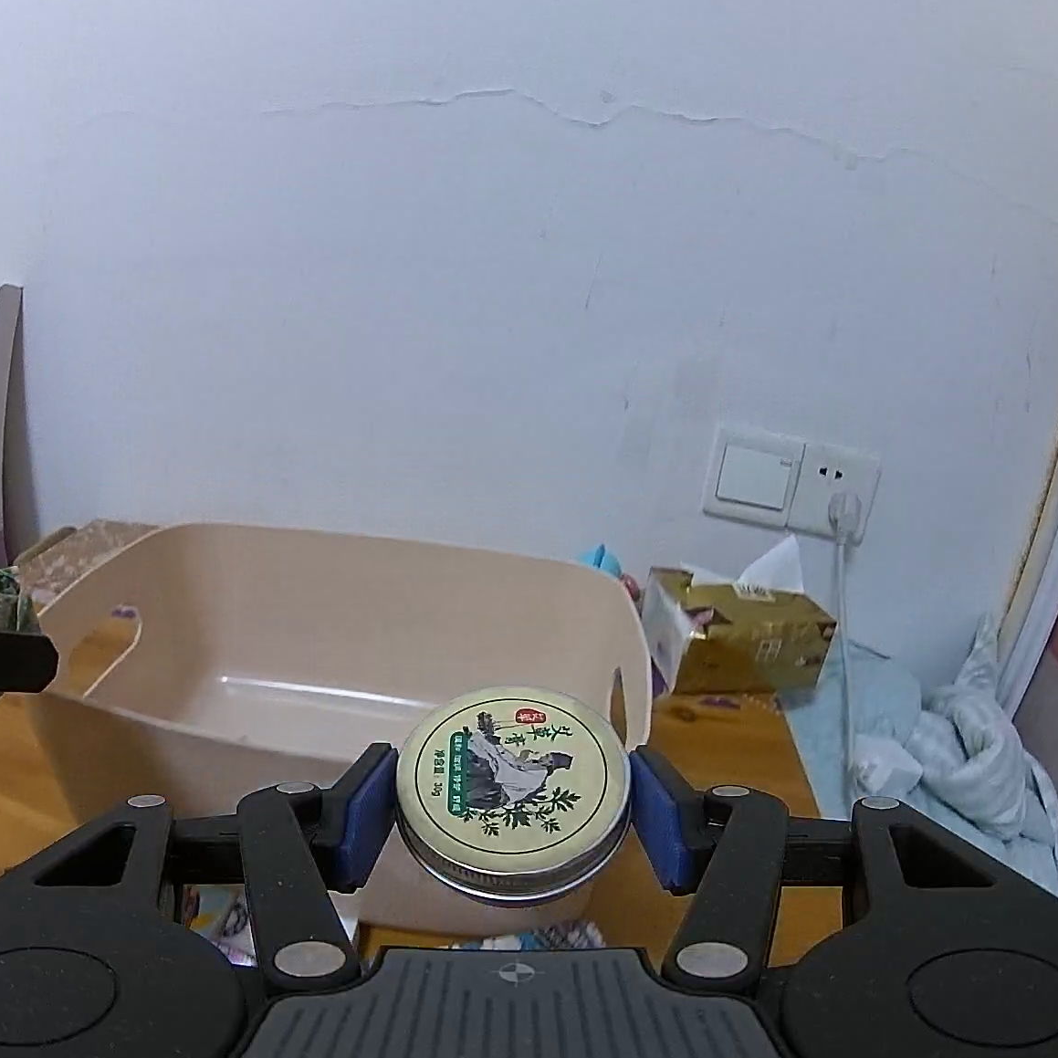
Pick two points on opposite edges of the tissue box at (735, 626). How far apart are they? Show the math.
True size ≈ 8.2 cm
Edge pixels: (721, 693), (743, 588)
Size in pixels = √((743 − 721)² + (693 − 588)²) = 107 px
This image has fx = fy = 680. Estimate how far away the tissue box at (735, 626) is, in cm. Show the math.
Depth = focal length × true size ÷ size in pixels = 680 × 8.2 ÷ 107 = 52.1 cm
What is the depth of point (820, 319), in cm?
54.0
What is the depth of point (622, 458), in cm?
61.9
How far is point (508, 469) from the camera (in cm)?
63.5
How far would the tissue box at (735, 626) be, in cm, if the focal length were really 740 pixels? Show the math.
Depth = focal length × true size ÷ size in pixels = 740 × 8.2 ÷ 107 = 56.7 cm
